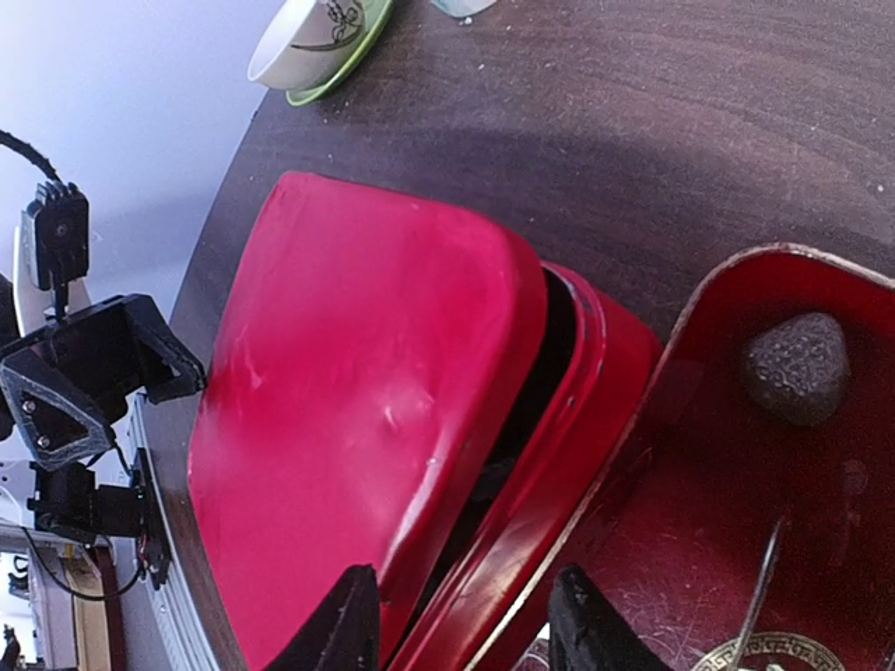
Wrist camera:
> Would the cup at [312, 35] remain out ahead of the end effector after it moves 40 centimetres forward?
No.
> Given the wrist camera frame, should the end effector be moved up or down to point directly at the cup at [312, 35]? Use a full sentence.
In the gripper's camera frame, the direction toward the cup at [312, 35] is up.
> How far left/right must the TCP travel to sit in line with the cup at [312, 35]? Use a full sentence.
The left-right offset of the cup at [312, 35] with respect to the end effector is 10.7 centimetres to the left.
